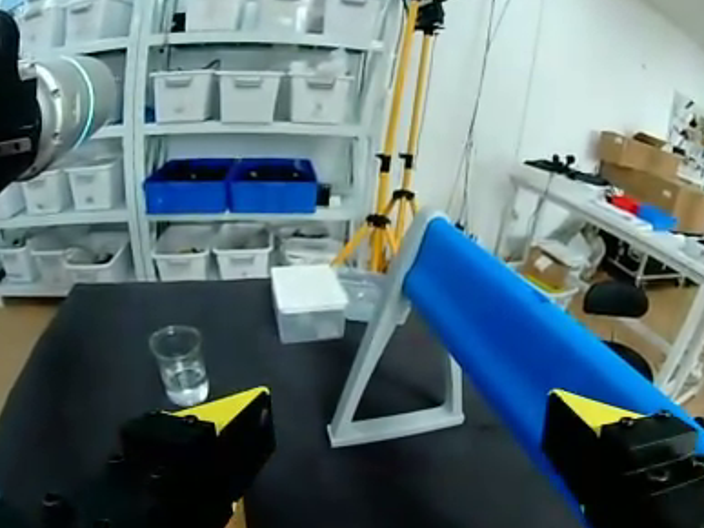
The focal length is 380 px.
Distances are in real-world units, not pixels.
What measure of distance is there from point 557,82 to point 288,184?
7.215 feet

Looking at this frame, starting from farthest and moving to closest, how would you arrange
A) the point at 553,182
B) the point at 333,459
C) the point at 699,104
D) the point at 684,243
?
the point at 699,104 > the point at 553,182 > the point at 684,243 > the point at 333,459

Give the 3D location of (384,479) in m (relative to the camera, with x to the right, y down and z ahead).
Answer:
(0.027, 0.229, 0.362)

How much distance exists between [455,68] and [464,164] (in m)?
0.68

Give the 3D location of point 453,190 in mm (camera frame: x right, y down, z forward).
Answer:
(703, -518, 2579)

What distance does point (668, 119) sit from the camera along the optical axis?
2.72 meters

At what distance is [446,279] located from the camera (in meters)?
0.27

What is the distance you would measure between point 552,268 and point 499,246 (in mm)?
690

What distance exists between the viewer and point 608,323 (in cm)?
205.6

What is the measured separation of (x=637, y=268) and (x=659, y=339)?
1159 millimetres

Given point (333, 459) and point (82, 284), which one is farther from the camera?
point (82, 284)

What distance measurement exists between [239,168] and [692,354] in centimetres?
245.7

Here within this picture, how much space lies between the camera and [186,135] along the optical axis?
2041mm

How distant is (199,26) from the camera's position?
138.8cm

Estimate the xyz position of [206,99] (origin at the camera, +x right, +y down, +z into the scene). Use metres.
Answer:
(-0.672, -0.720, 1.520)

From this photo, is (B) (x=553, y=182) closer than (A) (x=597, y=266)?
Yes

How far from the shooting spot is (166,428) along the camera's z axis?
8.4 cm

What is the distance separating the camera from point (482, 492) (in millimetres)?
340

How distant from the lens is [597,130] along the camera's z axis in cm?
263.4

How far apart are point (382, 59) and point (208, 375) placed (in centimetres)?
159.3

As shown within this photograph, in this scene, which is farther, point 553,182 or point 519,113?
point 519,113

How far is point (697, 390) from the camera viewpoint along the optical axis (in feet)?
4.46

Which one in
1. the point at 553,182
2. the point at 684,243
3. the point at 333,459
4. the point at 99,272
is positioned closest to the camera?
the point at 333,459
